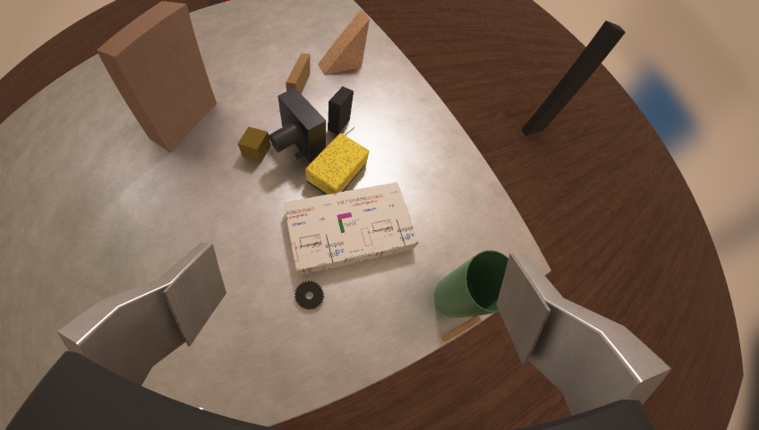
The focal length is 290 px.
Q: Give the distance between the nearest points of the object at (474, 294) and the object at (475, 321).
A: 1.0 cm
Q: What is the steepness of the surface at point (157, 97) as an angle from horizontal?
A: 90°
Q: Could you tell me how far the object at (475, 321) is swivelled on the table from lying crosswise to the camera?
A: 25°
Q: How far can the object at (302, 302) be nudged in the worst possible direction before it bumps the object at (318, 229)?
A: 1.2 cm
